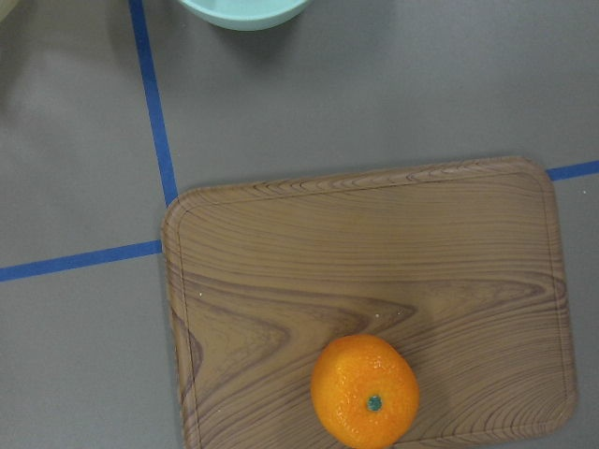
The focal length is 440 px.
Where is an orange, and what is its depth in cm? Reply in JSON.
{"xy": [365, 392], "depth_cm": 27.8}
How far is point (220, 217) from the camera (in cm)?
32.4
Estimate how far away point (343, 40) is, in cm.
34.1
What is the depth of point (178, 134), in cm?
33.1
